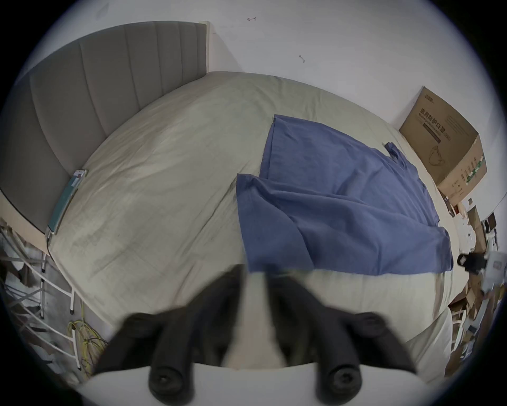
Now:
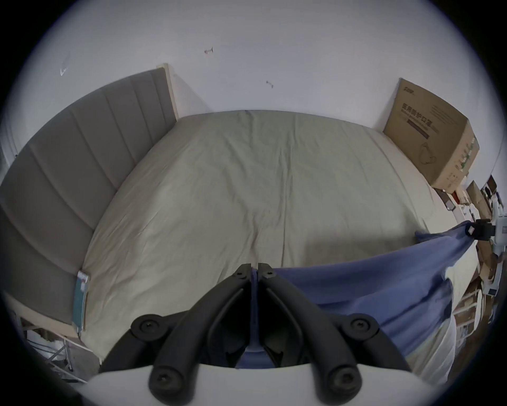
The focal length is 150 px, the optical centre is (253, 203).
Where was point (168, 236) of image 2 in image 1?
[193, 133]
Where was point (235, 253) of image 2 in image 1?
[263, 150]
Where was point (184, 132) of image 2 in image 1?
[216, 79]
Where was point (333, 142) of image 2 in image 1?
[353, 115]
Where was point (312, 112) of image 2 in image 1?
[336, 93]
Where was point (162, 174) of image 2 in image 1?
[193, 99]
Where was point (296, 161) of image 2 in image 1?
[320, 114]
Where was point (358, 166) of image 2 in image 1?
[374, 136]
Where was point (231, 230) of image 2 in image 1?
[260, 136]
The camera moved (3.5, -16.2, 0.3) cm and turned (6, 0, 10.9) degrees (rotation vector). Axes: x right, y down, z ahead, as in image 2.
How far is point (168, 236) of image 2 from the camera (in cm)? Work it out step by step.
In image 1: (193, 133)
Lens distortion: too large to triangulate
Estimated depth: about 28.7 cm
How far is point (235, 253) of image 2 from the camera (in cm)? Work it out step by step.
In image 1: (263, 150)
Lens distortion: small
With the camera's turn undone = (263, 150) rotated by (-6, 0, -10.9) degrees = (254, 166)
Parallax in y = 166 - 253 = -87 px
Pixels from centre = 166 - 203 = -37 px
Depth = (focal length * move down - pixels from centre * move ahead) / parallax = (150 * (-16.2) - (-37) * 0.3) / (-87) = (-2430 - (-11.1)) / (-87) = -2418.9 / (-87) = 27.8 cm
